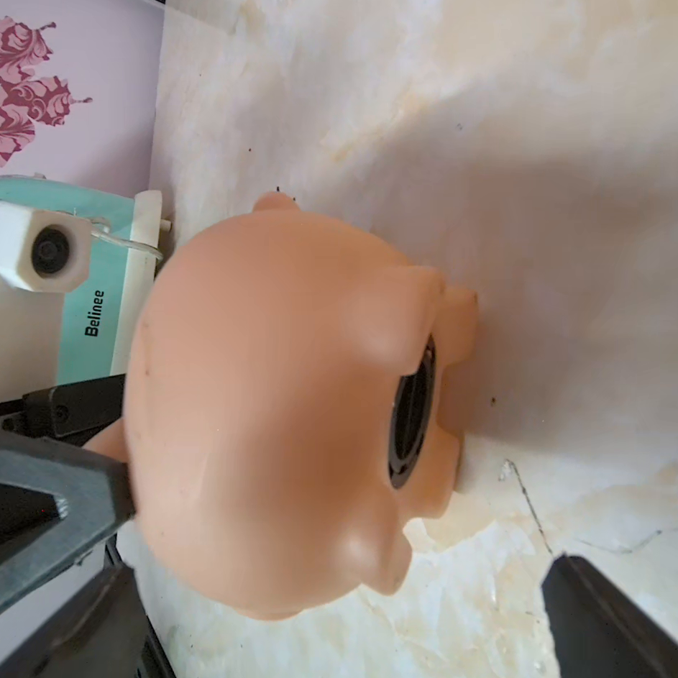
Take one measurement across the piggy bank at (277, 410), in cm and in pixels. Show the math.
Actual size ~ 11.4 cm
Endpoints: (132, 345), (452, 489)
Apparent size = sqrt((452 - 132)**2 + (489 - 345)**2) = 351 px
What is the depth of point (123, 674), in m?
0.090
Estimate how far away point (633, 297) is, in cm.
13.4
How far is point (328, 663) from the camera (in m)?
0.233
